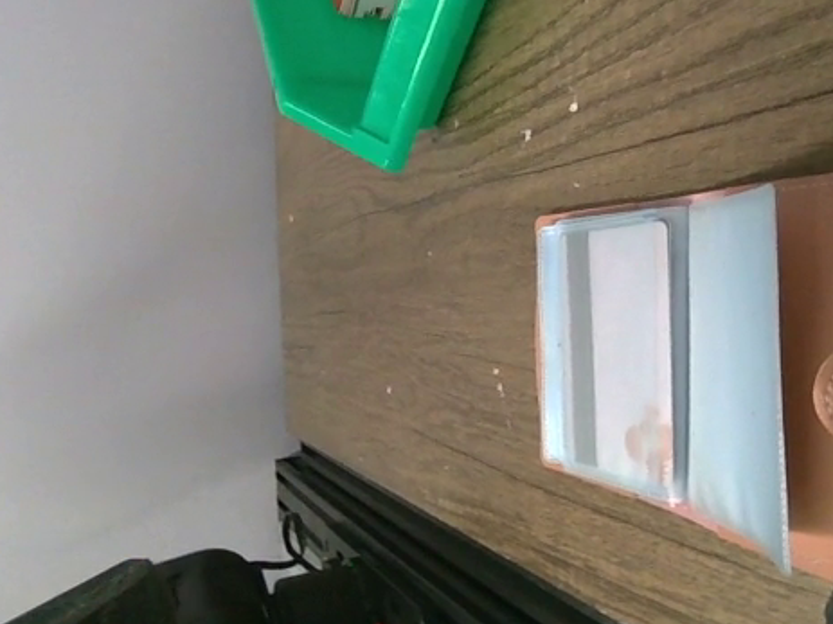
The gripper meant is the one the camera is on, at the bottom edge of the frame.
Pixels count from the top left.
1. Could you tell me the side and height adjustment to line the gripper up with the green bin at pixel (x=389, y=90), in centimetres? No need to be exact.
5 to the left, then 4 up
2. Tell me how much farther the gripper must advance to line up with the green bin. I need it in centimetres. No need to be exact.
28
